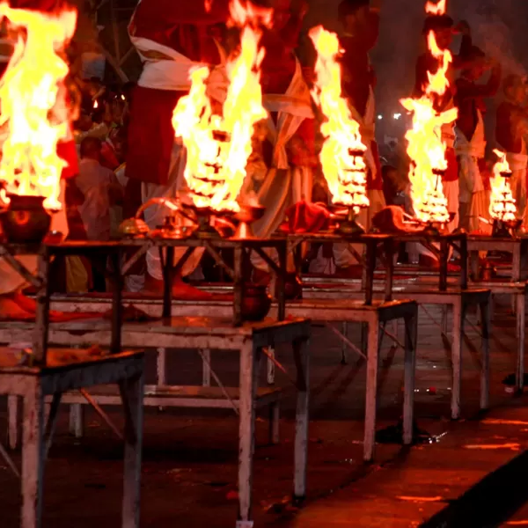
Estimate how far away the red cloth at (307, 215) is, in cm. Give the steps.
Endpoints: (285, 215), (332, 220)
Actual size ≈ 26.2 cm
Size in pixels = √((332 - 285)² + (220 - 215)²) = 47 px
Focal length ≈ 2930 px
Distance = focal length · actual size / size in pixels = 2930 · 26.2 / 47 = 1633.3 cm
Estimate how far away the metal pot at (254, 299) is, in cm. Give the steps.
Endpoints: (256, 283), (256, 320)
Actual size ≈ 13.7 cm
Size in pixels = 320 - 283 = 37 px
Distance = focal length · actual size / size in pixels = 2930 · 13.7 / 37 = 1084.9 cm
